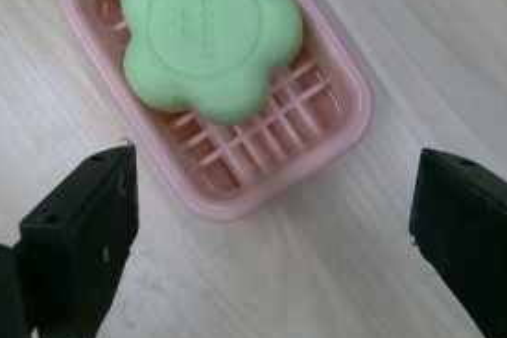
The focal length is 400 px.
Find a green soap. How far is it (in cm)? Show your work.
Position in the image: (212, 28)
Endpoints: (129, 31), (303, 31)
Apparent span = 303 - 129 = 174 px
True span ≈ 5.9 cm
Distance = focal length × true span / apparent span = 400 × 5.9 / 174 = 13.6 cm
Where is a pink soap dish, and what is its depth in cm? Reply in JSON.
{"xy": [347, 117], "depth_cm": 15.4}
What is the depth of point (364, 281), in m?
0.18
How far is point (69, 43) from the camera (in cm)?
19.0
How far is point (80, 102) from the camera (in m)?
0.19
